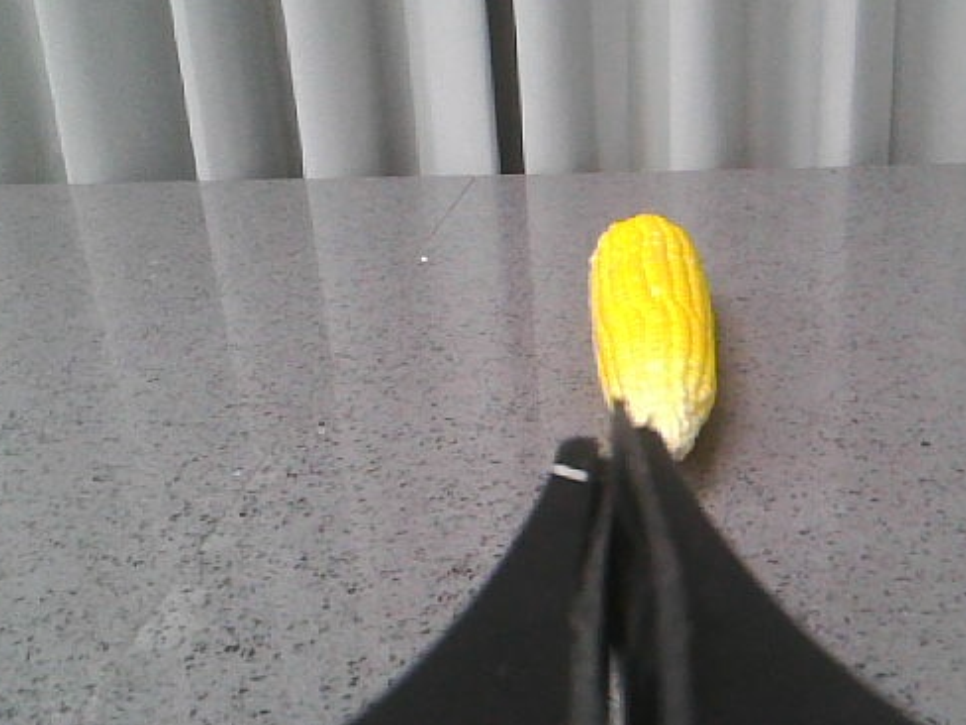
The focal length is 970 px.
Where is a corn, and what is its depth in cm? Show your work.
Pixel: (650, 288)
Endpoints: (595, 341), (713, 333)
Apparent size = sqrt((713 - 595)^2 + (341 - 333)^2) = 118 px
Real size: about 4.4 cm
Depth = focal length * real size / apparent size = 970 * 4.4 / 118 = 36.2 cm
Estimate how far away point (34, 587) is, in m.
0.288
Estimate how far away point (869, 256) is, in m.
0.539
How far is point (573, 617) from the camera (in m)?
0.076
